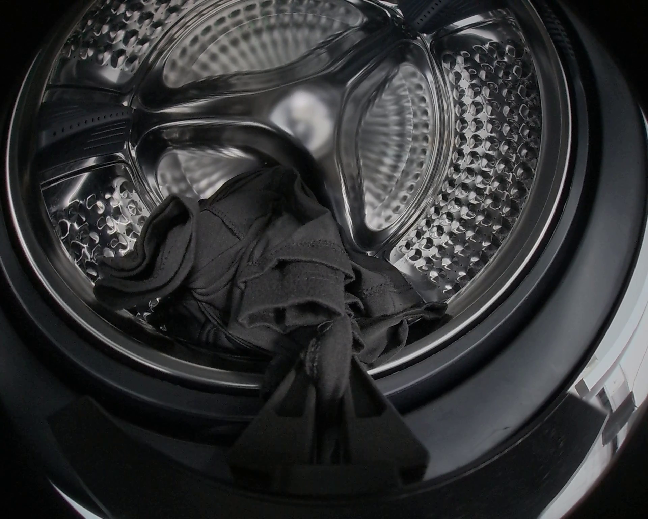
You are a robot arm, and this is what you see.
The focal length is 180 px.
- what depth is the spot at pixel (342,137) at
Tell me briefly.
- Close to 7.9 inches.
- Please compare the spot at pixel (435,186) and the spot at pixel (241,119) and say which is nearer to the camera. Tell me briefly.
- Should be the spot at pixel (241,119).
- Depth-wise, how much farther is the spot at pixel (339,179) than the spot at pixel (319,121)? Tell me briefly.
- Roughly 1.9 inches farther from the camera.
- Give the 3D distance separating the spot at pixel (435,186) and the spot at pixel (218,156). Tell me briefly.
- approx 13.9 inches
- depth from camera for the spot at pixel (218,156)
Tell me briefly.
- 8.0 inches.
